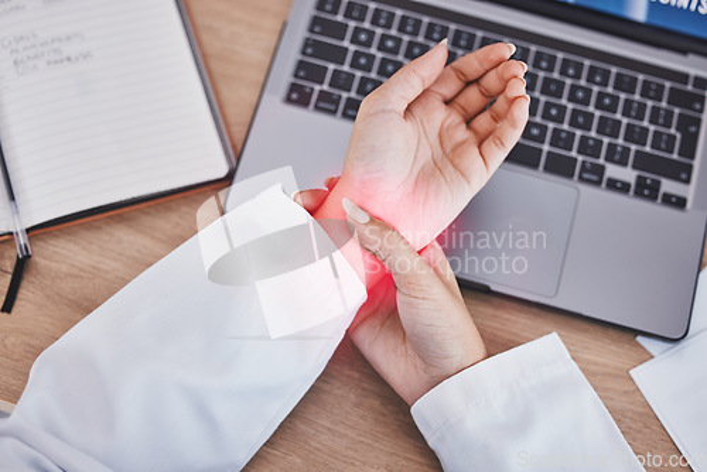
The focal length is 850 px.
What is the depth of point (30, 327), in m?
0.48
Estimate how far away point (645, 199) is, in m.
0.50
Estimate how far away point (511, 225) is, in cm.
49.5
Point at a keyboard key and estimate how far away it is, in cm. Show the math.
Location: (662, 167)
Endpoints: (634, 158), (690, 175)
Span in the image = sqrt((690 - 634)**2 + (175 - 158)**2) = 59 px
Real span ~ 3.5 cm
Distance from the camera = focal length * real span / span in the image = 850 * 3.5 / 59 = 50.4 cm
